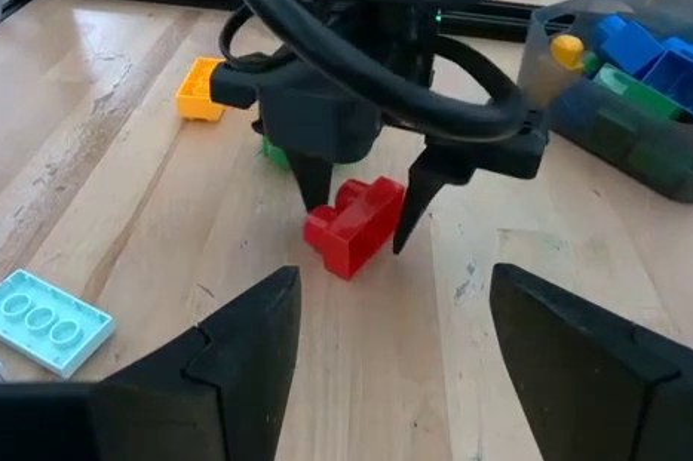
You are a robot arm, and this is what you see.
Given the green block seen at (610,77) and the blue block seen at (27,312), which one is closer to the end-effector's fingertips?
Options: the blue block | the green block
the blue block

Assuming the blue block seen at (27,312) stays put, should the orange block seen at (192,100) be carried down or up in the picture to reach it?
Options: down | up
down

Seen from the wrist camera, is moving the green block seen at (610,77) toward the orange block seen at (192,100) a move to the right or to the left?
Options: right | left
left

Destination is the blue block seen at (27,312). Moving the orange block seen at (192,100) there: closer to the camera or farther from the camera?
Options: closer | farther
closer

